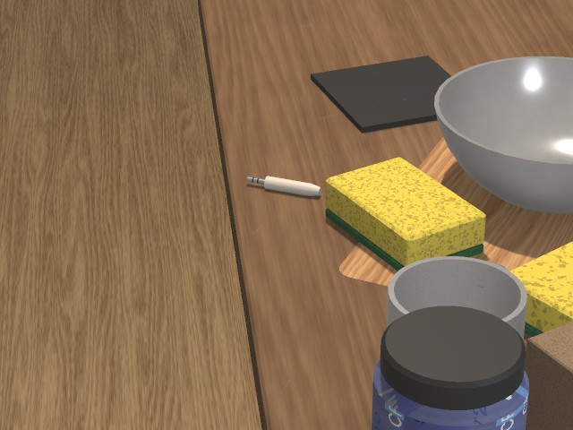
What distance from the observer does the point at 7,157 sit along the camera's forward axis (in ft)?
8.783

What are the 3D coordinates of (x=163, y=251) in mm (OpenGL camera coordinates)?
(-188, -55, -2404)

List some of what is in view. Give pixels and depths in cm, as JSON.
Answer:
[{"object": "jar", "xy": [450, 373], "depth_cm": 67.8}, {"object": "plug", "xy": [287, 185], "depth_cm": 106.3}]

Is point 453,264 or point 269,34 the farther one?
point 269,34

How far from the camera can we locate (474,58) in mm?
1265

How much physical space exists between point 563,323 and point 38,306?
1473 mm

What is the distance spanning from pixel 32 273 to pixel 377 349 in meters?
1.506

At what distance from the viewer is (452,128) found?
3.333 ft

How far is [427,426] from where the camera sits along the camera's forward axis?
68.1 centimetres

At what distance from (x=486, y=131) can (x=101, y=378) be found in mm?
1116

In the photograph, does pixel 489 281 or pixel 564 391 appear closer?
pixel 564 391

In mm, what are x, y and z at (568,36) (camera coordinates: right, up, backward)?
(234, 148, -1305)

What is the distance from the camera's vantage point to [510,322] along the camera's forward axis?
763 mm

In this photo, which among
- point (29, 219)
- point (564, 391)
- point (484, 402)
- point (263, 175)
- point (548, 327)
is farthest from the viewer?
point (29, 219)

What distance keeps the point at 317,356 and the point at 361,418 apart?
0.063m

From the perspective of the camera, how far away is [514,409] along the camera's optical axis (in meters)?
0.688

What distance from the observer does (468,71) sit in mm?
1096

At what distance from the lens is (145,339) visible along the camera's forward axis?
7.195 ft
